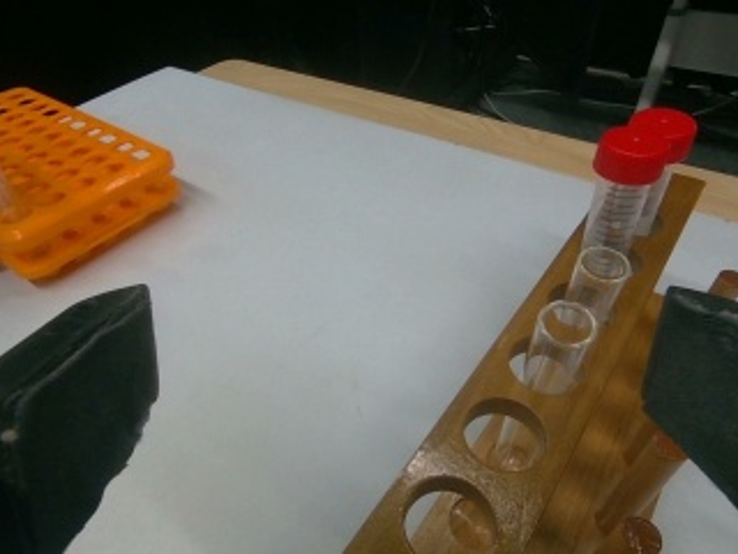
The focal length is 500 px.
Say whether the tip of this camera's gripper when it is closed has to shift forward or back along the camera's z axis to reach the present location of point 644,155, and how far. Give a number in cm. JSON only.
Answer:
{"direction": "forward", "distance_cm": 4.6}

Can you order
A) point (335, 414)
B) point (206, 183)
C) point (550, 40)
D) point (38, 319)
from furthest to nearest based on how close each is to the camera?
1. point (550, 40)
2. point (206, 183)
3. point (38, 319)
4. point (335, 414)

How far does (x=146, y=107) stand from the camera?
522 mm

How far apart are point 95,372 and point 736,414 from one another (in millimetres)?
87

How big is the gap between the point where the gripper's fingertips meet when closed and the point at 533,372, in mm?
61

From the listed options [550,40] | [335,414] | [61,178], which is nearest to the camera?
[335,414]

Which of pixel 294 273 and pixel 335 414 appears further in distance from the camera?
pixel 294 273

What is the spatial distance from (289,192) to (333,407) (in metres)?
0.197

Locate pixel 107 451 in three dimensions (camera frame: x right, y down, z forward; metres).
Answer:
(-0.037, 0.025, 0.070)

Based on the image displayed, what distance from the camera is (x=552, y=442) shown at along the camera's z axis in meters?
0.138

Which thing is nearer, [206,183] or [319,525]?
[319,525]

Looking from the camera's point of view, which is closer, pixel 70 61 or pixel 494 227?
pixel 494 227

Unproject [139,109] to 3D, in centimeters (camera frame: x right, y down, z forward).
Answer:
(-24.4, -17.8, 52.0)

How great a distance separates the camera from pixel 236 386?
259 mm

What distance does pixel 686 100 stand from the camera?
1776 millimetres

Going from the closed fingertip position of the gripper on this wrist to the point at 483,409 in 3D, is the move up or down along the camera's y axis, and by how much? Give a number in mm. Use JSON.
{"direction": "down", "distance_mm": 33}

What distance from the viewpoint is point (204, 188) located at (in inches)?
15.78

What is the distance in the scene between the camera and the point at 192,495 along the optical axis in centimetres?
21.7

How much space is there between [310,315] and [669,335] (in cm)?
22.9

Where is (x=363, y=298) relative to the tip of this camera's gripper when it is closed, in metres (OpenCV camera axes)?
(-0.008, 0.007, 0.189)

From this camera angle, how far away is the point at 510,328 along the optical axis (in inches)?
6.66

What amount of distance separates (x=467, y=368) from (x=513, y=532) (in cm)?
14.1

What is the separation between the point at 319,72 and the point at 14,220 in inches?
57.69

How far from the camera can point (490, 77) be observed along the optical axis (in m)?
1.904

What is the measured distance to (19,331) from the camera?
0.958ft

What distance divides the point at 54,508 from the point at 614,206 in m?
0.175

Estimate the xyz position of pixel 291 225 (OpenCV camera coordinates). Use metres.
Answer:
(-0.056, -0.037, 0.359)
